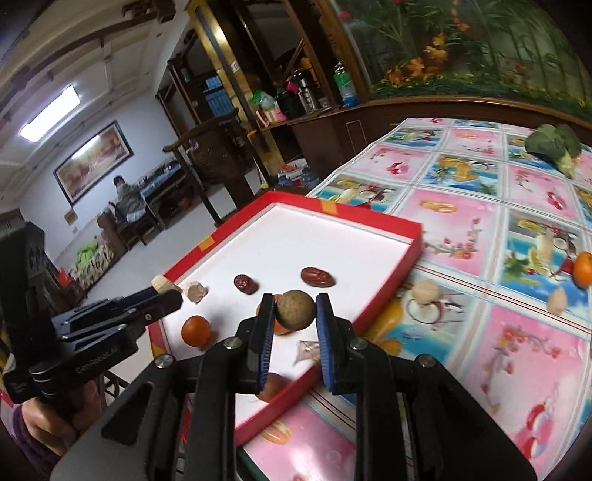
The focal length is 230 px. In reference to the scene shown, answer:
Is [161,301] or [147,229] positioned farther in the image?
[147,229]

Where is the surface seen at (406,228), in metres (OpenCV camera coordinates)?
(0.107, -0.015, 0.198)

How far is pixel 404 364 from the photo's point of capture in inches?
2.63

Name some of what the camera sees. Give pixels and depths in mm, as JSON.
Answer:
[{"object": "table", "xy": [477, 207], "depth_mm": 214}]

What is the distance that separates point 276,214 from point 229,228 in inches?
3.07

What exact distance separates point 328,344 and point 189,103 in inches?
153.09

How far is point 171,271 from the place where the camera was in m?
0.305

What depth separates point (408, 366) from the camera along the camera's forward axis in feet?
0.215

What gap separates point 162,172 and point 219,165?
3.013 metres

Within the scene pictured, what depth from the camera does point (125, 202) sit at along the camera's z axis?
289.5 centimetres

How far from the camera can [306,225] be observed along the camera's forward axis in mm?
302

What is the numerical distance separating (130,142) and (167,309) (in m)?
5.220

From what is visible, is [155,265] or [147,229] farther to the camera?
[147,229]

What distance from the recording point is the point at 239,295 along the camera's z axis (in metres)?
0.243

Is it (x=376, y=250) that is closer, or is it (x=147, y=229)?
(x=376, y=250)

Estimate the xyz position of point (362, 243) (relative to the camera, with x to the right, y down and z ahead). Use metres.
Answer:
(0.073, -0.001, 0.234)

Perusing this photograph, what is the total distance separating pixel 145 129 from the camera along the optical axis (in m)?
3.657

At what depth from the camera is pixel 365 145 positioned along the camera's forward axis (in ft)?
4.573
